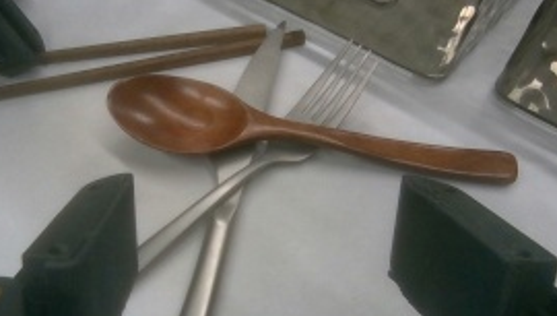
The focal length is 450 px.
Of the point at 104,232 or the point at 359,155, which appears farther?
the point at 359,155

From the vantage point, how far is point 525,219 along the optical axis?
19.8 cm

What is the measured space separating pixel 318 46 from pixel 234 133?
8.5 cm

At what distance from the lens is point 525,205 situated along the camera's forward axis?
20.2cm

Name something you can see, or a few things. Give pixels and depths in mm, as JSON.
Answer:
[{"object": "knife", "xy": [221, 226], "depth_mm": 188}]

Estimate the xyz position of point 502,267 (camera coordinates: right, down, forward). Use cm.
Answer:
(3.4, 1.7, 7.2)

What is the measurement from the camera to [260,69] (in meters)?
0.244

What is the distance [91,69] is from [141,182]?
0.084 metres

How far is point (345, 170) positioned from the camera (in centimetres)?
21.0

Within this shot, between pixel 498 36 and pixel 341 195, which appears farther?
pixel 498 36

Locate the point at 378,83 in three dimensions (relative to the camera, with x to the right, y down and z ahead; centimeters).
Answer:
(5.1, -3.8, 24.2)

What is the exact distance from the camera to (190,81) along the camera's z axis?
21.2cm

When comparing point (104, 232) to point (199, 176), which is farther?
point (199, 176)

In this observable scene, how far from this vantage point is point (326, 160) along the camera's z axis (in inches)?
8.39

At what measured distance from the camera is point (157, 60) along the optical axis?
246 mm

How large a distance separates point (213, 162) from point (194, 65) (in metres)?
0.070

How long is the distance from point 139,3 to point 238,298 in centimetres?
20.1

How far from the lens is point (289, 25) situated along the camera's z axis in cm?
26.7
